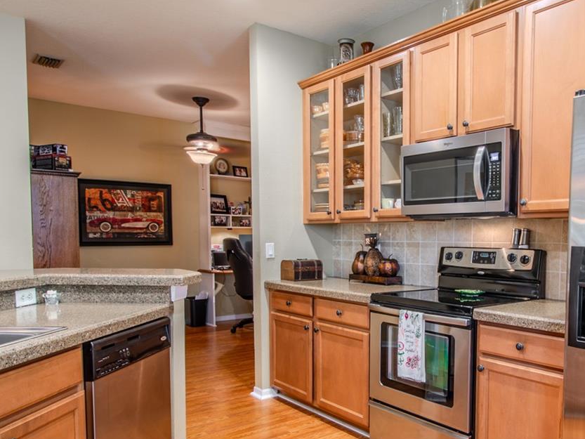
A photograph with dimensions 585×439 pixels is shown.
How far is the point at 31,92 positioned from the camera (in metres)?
6.12

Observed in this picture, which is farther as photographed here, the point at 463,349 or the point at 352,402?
the point at 352,402

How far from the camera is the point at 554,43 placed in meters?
2.22

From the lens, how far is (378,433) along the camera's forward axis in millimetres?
2679

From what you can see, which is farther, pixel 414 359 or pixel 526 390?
pixel 414 359

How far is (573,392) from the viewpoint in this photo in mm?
1592

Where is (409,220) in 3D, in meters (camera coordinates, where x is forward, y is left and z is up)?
(3.25, -0.83, -0.01)

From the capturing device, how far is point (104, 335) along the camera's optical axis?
201 centimetres

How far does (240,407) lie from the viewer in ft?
11.7

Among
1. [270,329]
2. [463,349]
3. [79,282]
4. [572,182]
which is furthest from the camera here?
[270,329]

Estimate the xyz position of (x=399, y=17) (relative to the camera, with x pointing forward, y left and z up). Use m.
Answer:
(3.59, -0.82, 1.48)

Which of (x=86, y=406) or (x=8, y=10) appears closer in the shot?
(x=86, y=406)

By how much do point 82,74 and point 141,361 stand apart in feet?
13.1

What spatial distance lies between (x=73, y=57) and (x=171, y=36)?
121 centimetres

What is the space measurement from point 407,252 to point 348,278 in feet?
2.09

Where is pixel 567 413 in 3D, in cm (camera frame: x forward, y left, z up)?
(161, -104, -73)

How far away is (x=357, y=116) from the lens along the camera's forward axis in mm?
3597

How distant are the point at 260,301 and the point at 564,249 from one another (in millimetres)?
2248

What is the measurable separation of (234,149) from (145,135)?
1242mm

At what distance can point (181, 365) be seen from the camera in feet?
8.49

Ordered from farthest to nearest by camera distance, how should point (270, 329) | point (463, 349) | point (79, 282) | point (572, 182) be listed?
point (270, 329), point (79, 282), point (463, 349), point (572, 182)

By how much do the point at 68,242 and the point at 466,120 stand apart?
11.4 ft

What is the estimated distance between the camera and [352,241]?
3949 mm
